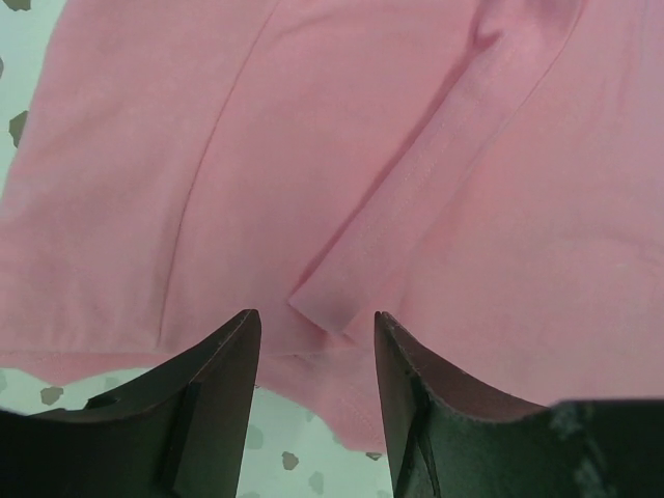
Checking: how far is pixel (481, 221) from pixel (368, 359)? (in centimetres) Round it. About 9 centimetres
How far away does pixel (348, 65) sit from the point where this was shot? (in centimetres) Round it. About 18 centimetres
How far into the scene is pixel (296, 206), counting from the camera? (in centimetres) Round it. About 19 centimetres
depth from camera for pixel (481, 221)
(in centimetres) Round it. About 20 centimetres
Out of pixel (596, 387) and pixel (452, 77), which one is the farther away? Pixel (596, 387)
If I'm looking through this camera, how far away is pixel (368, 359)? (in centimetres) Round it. About 20 centimetres
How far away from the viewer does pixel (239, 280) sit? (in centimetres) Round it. About 19 centimetres
